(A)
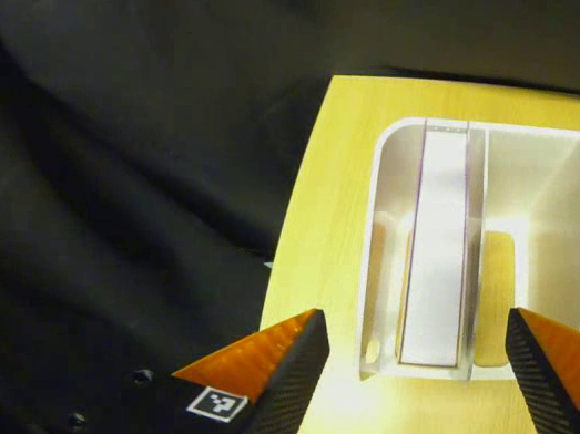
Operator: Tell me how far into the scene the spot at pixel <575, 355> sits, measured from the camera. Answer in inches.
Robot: 3.2
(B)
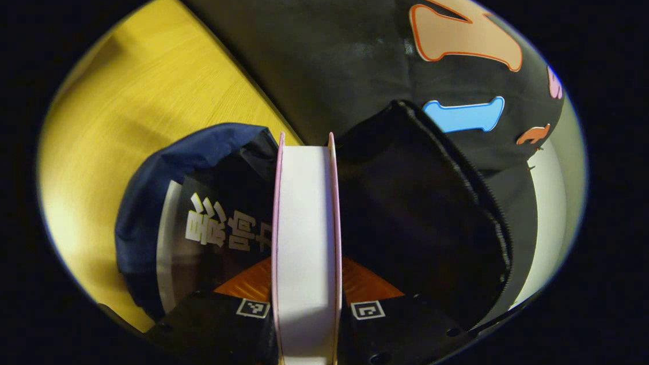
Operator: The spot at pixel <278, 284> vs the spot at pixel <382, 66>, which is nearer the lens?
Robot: spot at pixel <278, 284>
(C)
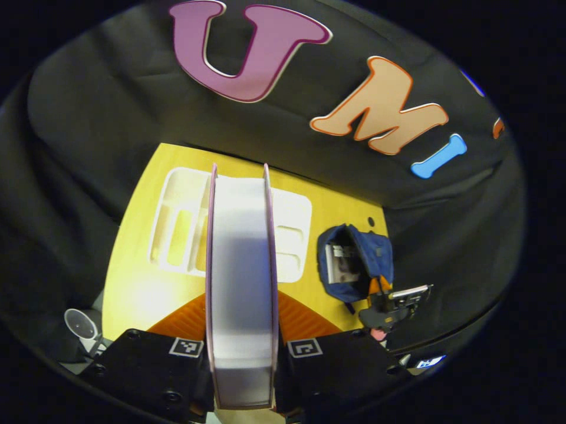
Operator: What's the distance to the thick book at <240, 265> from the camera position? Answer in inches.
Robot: 4.2
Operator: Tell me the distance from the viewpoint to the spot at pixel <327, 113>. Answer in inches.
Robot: 14.5
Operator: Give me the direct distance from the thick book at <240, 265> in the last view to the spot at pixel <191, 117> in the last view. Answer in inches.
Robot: 17.7
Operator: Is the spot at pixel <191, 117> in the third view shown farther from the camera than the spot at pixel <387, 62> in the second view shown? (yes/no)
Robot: Yes.
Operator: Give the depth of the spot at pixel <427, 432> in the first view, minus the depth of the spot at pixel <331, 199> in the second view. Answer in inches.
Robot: 7.7
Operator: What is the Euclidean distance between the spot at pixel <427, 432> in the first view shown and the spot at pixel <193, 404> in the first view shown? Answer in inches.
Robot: 13.9
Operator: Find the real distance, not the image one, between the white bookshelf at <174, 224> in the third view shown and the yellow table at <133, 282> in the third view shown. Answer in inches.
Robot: 8.8
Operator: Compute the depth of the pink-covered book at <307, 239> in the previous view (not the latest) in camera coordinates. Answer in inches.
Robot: 3.9
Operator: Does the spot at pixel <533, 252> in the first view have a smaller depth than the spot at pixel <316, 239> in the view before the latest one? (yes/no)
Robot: No.
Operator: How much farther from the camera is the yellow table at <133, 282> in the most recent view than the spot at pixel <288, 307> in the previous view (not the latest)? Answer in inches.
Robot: 10.2
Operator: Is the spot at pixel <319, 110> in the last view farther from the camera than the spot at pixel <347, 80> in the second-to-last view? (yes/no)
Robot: Yes.
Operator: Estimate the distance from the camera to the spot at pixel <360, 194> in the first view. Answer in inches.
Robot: 16.6
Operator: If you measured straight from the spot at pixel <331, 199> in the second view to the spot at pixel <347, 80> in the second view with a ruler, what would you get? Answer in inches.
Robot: 10.8
